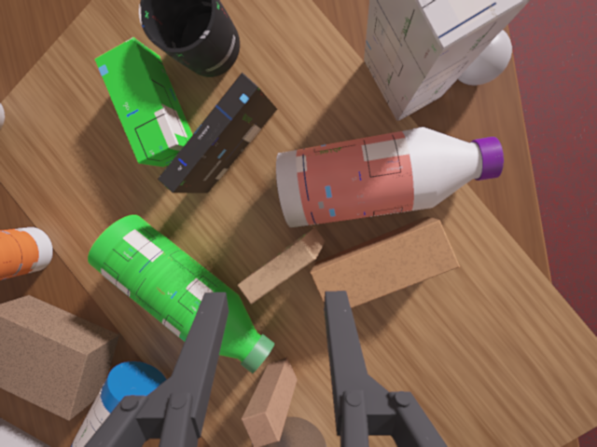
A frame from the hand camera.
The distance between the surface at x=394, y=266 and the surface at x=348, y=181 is 2.9 inches.
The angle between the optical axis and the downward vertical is 10°.
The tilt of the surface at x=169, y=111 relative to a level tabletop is 89°.
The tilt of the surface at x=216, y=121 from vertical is 90°.
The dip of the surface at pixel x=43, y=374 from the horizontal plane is 0°.
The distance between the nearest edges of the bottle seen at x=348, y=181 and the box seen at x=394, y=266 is 0.4 inches.
